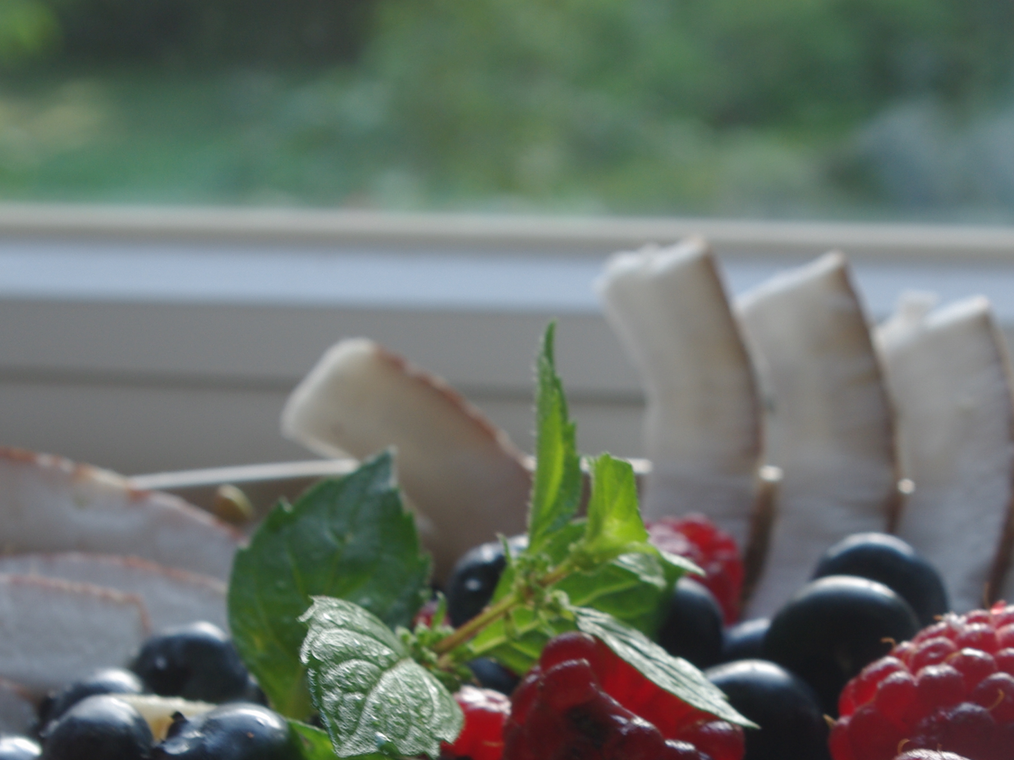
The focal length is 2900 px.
Planning a pinch grasp on the green herb leaf near (324,563): how wide is it in centimeters? Answer: 1.4 cm
Along the viewing direction, how far away is the green herb leaf near (324,563) in centimeters? Answer: 25.5 cm
